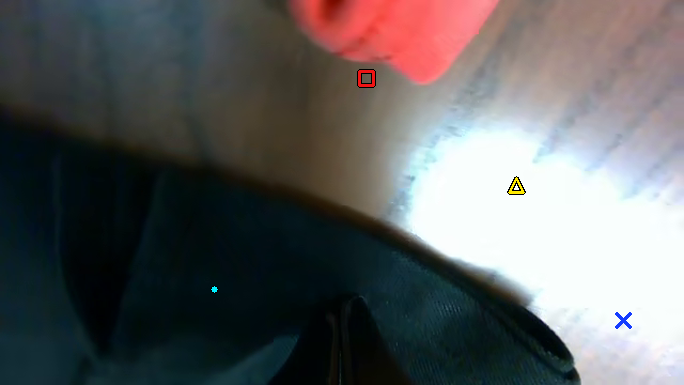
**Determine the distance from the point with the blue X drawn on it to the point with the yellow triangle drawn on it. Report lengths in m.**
0.060 m

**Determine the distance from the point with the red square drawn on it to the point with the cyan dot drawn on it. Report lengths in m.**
0.066 m

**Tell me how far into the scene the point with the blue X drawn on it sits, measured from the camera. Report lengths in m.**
0.101 m

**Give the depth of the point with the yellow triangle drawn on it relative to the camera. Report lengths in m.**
0.082 m

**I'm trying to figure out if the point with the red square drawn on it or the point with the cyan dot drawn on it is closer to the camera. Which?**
the point with the red square drawn on it

